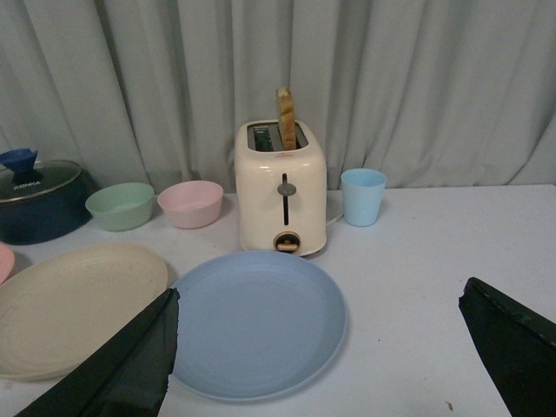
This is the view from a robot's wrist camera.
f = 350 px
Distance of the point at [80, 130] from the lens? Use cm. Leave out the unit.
63.3
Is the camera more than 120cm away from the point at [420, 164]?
nope
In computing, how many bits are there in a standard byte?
Eight bits
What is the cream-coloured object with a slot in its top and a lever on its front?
It is a toaster.
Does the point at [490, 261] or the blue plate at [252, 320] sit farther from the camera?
point at [490, 261]
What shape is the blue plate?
The blue plate is round.
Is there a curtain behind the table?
Yes, there is.
